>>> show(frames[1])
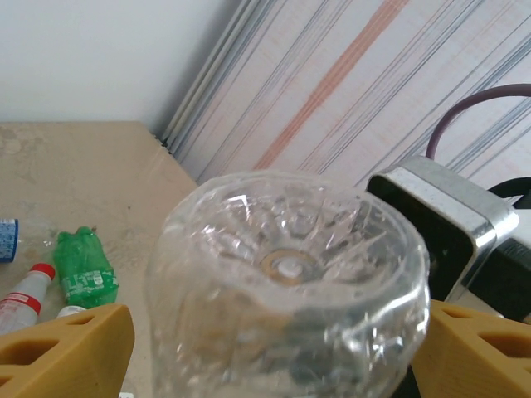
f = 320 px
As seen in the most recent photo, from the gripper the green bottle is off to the left.
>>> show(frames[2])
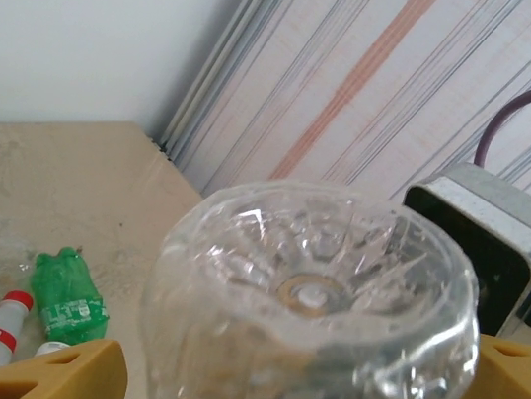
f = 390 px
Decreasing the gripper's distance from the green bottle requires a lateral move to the left.
